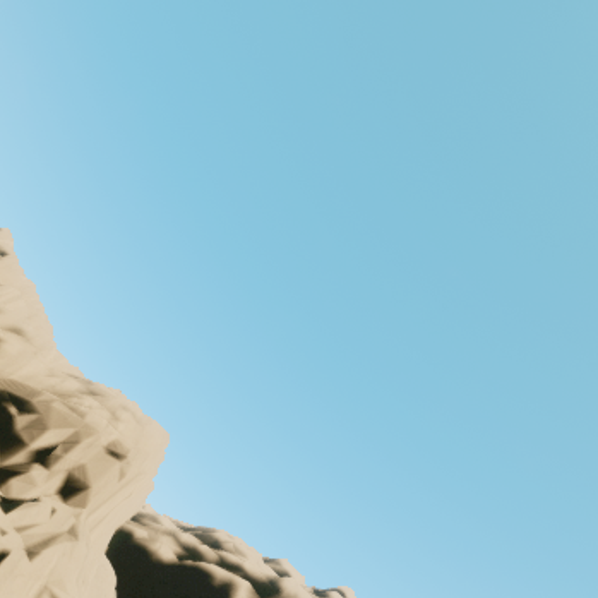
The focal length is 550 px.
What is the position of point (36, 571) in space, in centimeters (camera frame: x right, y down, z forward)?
(-613, 640, 1229)

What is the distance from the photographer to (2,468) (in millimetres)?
16607

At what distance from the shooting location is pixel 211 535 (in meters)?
32.0

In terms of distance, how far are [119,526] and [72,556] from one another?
15.4 metres

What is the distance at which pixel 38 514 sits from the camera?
14.7 meters

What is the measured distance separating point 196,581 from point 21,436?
14.4 m

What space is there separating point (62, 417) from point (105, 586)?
7233 mm

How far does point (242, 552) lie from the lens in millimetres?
31841

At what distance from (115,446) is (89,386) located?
17.4 ft

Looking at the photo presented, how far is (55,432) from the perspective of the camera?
739 inches

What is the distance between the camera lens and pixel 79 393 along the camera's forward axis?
913 inches

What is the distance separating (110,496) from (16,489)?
11.3 feet

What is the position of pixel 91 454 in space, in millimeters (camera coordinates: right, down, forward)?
(-7392, 5626, 19108)

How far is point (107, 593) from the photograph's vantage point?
20.8 metres

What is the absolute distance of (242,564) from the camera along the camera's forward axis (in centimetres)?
3000

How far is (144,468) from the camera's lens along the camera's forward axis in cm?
2141

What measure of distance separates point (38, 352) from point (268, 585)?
57.4 feet

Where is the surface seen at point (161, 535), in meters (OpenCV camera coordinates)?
(-7.64, 13.22, 29.36)
